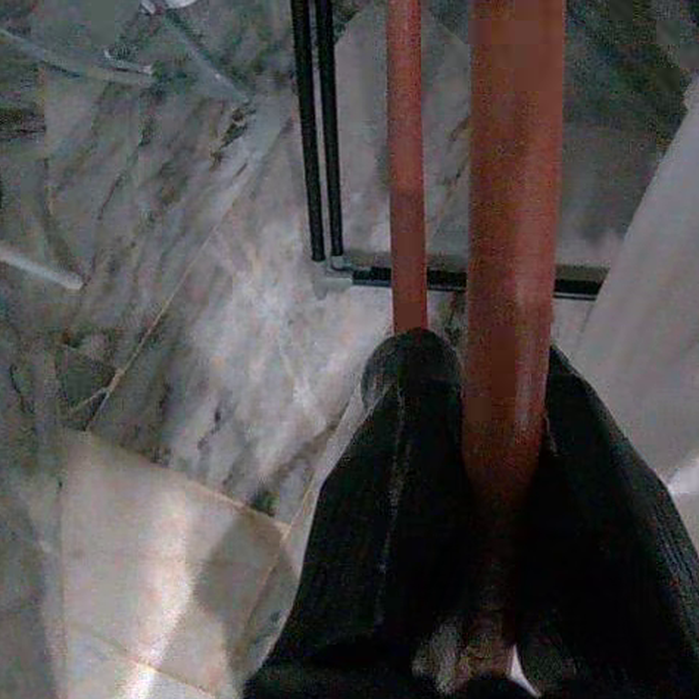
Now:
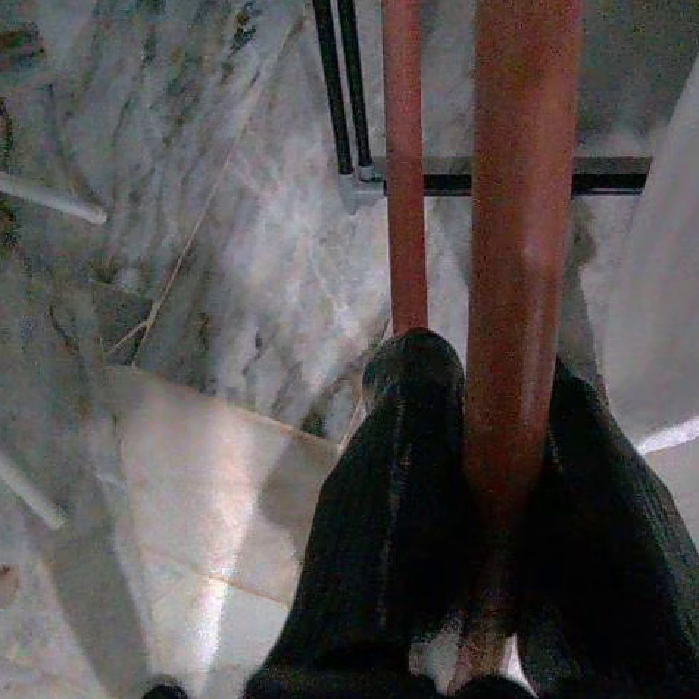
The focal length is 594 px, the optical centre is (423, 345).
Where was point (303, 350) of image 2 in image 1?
[261, 427]
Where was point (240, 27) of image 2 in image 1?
[234, 123]
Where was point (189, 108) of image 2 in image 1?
[176, 190]
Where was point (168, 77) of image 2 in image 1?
[160, 161]
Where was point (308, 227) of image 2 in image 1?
[278, 308]
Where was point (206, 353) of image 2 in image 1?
[163, 424]
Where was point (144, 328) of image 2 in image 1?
[104, 395]
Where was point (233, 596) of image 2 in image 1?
[159, 684]
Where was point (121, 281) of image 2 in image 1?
[87, 347]
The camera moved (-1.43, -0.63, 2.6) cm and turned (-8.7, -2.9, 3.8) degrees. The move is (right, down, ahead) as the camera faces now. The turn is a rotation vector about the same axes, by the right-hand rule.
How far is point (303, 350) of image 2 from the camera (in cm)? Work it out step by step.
Match in image 1: (261, 427)
Lens distortion: small
Corrected for the turn = (261, 427) rotated by (8.7, 2.9, -3.8) degrees = (297, 345)
Disparity in x = 297 - 303 = -6 px, too small to triangulate
Depth by eye: about 74.7 cm
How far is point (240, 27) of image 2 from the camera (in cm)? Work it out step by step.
Match in image 1: (234, 123)
Lens distortion: small
Corrected for the turn = (234, 123) rotated by (8.7, 2.9, -3.8) degrees = (237, 31)
Disparity in y = 31 - 27 = 4 px, too small to triangulate
Depth by eye: about 83.2 cm
